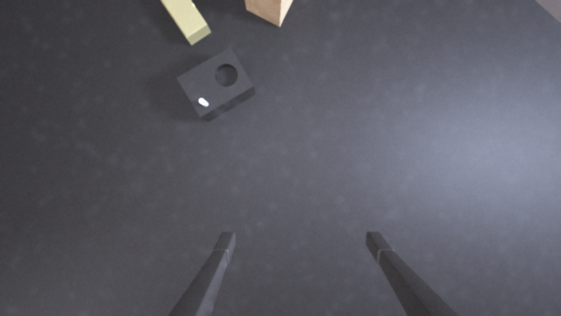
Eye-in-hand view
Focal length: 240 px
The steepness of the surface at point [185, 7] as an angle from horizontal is 0 deg.
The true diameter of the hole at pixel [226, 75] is 24 millimetres.
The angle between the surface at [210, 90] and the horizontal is 0 deg.
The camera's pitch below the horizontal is 88 deg.
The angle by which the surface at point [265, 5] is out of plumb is 0 deg.
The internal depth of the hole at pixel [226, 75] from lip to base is 10 millimetres.
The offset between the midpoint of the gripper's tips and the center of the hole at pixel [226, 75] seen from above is 145 millimetres.
